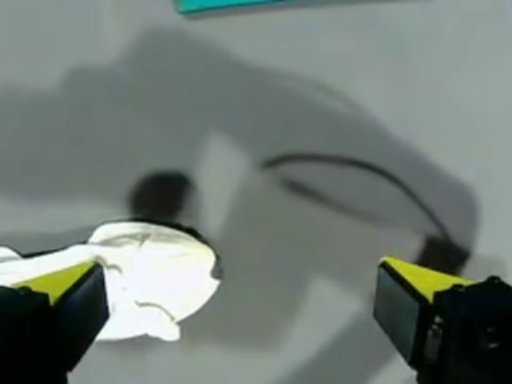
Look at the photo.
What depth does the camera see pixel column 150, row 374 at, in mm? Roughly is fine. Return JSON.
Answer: {"answer_mm": 375}
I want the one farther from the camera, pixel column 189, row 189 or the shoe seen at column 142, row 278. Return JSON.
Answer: {"answer": "pixel column 189, row 189"}
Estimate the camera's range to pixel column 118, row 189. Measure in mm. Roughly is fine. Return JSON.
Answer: {"answer_mm": 357}
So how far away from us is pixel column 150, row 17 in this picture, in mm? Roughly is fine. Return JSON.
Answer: {"answer_mm": 354}
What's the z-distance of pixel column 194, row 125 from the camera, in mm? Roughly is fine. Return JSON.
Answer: {"answer_mm": 376}
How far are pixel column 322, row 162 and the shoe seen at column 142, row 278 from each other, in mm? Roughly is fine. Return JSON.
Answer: {"answer_mm": 232}
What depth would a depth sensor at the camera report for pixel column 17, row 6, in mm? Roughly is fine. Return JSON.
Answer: {"answer_mm": 308}
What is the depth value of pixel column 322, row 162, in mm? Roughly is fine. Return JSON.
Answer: {"answer_mm": 420}
